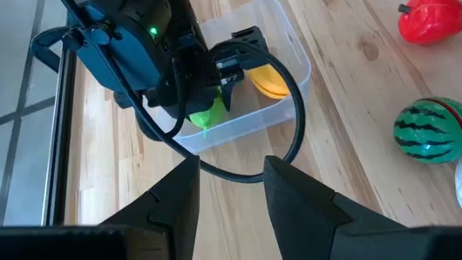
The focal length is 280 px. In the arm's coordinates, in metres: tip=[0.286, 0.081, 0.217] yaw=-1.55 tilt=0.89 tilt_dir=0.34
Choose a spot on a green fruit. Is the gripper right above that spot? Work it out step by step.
Green fruit: at (434, 126)
Where the gripper would land: (300, 231)
Offset right in the picture ≈ 0.132 m
Offset up in the picture ≈ 0.076 m
Picture right, in the arm's axes = (cos(yaw), sin(yaw)) = (cos(-1.55), sin(-1.55)) = (0.021, -1.000)
Picture up, in the arm's axes = (-sin(yaw), cos(yaw)) = (1.000, 0.021)
Move = offset right × picture right + offset up × picture up = 0.132 × (0.021, -1.000) + 0.076 × (1.000, 0.021) = (0.079, -0.130) m
New position = tip + move = (0.286, 0.081) + (0.079, -0.130) = (0.365, -0.049) m
Distance to move = √(0.079² + (-0.130)²) = 0.152 m
Lined up (within 0.02 m)? 0.152 ≥ 0.02, so no
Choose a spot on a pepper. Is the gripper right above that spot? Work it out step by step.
Pepper: at (432, 19)
Where the gripper would land: (300, 231)
Offset right in the picture ≈ 0.171 m
Offset up in the picture ≈ 0.199 m
Picture right, in the arm's axes = (cos(yaw), sin(yaw)) = (cos(-1.55), sin(-1.55)) = (0.021, -1.000)
Picture up, in the arm's axes = (-sin(yaw), cos(yaw)) = (1.000, 0.021)
Move = offset right × picture right + offset up × picture up = 0.171 × (0.021, -1.000) + 0.199 × (1.000, 0.021) = (0.203, -0.167) m
New position = tip + move = (0.286, 0.081) + (0.203, -0.167) = (0.489, -0.086) m
Distance to move = √(0.203² + (-0.167)²) = 0.263 m
Lined up (within 0.02 m)? 0.263 ≥ 0.02, so no
